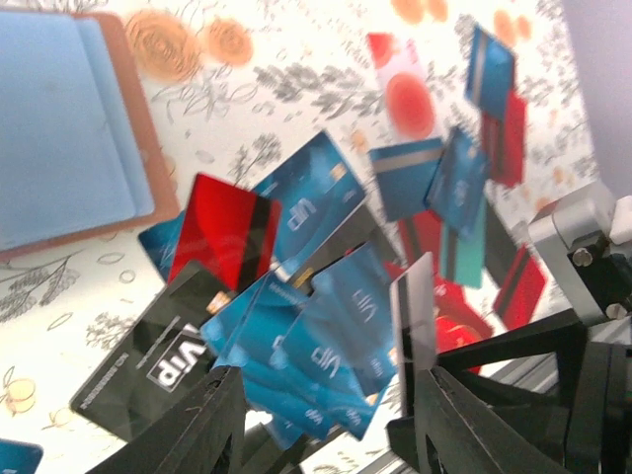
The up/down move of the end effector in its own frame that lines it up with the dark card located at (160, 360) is 70 millimeters down.
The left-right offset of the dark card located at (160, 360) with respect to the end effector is 82 millimeters left.
